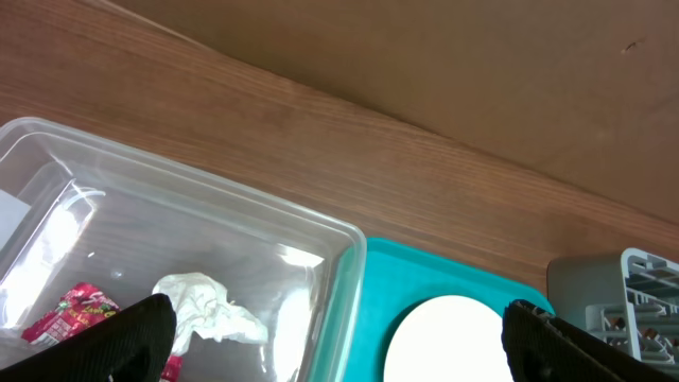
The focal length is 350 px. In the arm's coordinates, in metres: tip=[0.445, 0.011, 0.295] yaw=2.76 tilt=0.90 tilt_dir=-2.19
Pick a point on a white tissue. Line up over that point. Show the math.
White tissue: at (220, 319)
Going straight down, the gripper lands at: (258, 332)
Error right in the image ≈ -0.037 m
Error up in the image ≈ 0.010 m
Image right, in the arm's axes = (cos(yaw), sin(yaw)) = (cos(2.76), sin(2.76)) = (-0.928, 0.372)
Image up, in the arm's axes = (-sin(yaw), cos(yaw)) = (-0.372, -0.928)
Move = error right * image right + error up * image up = -0.037 * (-0.928, 0.372) + 0.010 * (-0.372, -0.928) = (0.031, -0.023) m
Target = tip + move = (0.445, 0.011) + (0.031, -0.023) = (0.476, -0.012) m
Distance to move = sqrt(0.031^2 + (-0.023)^2) = 0.039 m
Lined up before the move (within 0.02 m)? 0.039 >= 0.02, so no
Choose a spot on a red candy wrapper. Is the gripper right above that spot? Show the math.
Red candy wrapper: at (86, 307)
Going straight down, the gripper lands at: (258, 332)
Error right in the image ≈ -0.153 m
Error up in the image ≈ 0.018 m
Image right, in the arm's axes = (cos(yaw), sin(yaw)) = (cos(2.76), sin(2.76)) = (-0.928, 0.372)
Image up, in the arm's axes = (-sin(yaw), cos(yaw)) = (-0.372, -0.928)
Move = error right * image right + error up * image up = -0.153 * (-0.928, 0.372) + 0.018 * (-0.372, -0.928) = (0.135, -0.074) m
Target = tip + move = (0.445, 0.011) + (0.135, -0.074) = (0.580, -0.063) m
Distance to move = sqrt(0.135^2 + (-0.074)^2) = 0.154 m
Lined up (within 0.02 m)? 0.154 >= 0.02, so no
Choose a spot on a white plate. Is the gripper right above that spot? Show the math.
White plate: at (447, 341)
Going straight down, the gripper lands at: (258, 332)
Error right in the image ≈ 0.224 m
Error up in the image ≈ -0.007 m
Image right, in the arm's axes = (cos(yaw), sin(yaw)) = (cos(2.76), sin(2.76)) = (-0.928, 0.372)
Image up, in the arm's axes = (-sin(yaw), cos(yaw)) = (-0.372, -0.928)
Move = error right * image right + error up * image up = 0.224 * (-0.928, 0.372) + (-0.007) * (-0.372, -0.928) = (-0.205, 0.090) m
Target = tip + move = (0.445, 0.011) + (-0.205, 0.090) = (0.240, 0.101) m
Distance to move = sqrt((-0.205)^2 + 0.090^2) = 0.224 m
Lined up (within 0.02 m)? 0.224 >= 0.02, so no
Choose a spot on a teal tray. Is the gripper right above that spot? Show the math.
Teal tray: at (411, 276)
Going straight down, the gripper lands at: (258, 332)
Error right in the image ≈ 0.182 m
Error up in the image ≈ 0.068 m
Image right, in the arm's axes = (cos(yaw), sin(yaw)) = (cos(2.76), sin(2.76)) = (-0.928, 0.372)
Image up, in the arm's axes = (-sin(yaw), cos(yaw)) = (-0.372, -0.928)
Move = error right * image right + error up * image up = 0.182 * (-0.928, 0.372) + 0.068 * (-0.372, -0.928) = (-0.194, 0.005) m
Target = tip + move = (0.445, 0.011) + (-0.194, 0.005) = (0.251, 0.016) m
Distance to move = sqrt((-0.194)^2 + 0.005^2) = 0.194 m
Lined up (within 0.02 m)? 0.194 >= 0.02, so no
